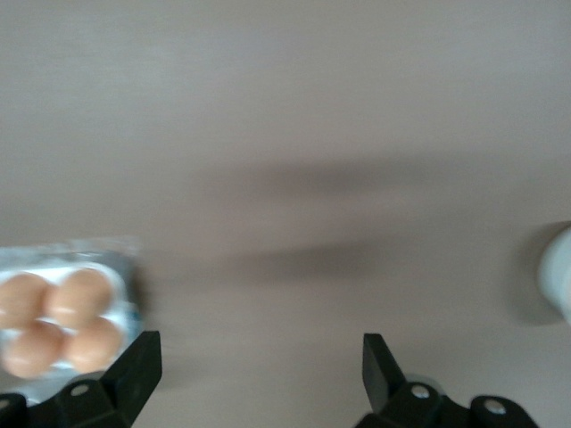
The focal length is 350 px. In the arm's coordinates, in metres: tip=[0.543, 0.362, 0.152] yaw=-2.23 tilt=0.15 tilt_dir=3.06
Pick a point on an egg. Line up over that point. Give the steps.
Egg: pixel (28, 356)
Going straight down, the gripper lands at: (260, 239)
Error right in the picture: about -0.185 m
Error up in the picture: about -0.074 m
Picture right, in the arm's axes = (cos(yaw), sin(yaw)) = (cos(-2.23), sin(-2.23)) = (-0.612, -0.790)
Picture up, in the arm's axes = (-sin(yaw), cos(yaw)) = (0.790, -0.612)
Move = error right * picture right + error up * picture up = -0.185 * (-0.612, -0.790) + (-0.074) * (0.790, -0.612) = (0.055, 0.191) m
New position = tip + move = (0.543, 0.362) + (0.055, 0.191) = (0.598, 0.553) m
Distance to move = sqrt(0.055^2 + 0.191^2) = 0.199 m
Lined up before moving (within 0.02 m)? 0.199 >= 0.02, so no
